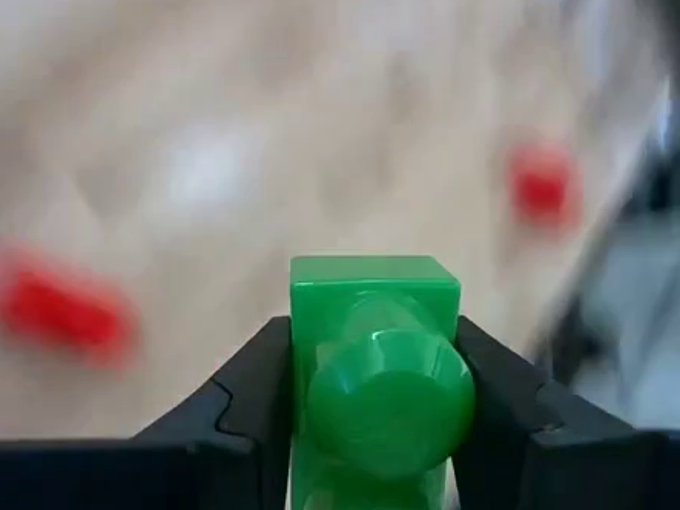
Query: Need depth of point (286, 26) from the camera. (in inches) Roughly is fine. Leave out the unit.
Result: 13
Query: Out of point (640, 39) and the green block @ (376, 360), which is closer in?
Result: green block @ (376, 360)
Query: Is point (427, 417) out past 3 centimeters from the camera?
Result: Yes.
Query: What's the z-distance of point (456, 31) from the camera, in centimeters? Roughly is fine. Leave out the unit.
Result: 41
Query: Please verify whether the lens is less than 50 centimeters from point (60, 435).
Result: Yes.
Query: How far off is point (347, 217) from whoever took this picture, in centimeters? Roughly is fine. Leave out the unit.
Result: 34
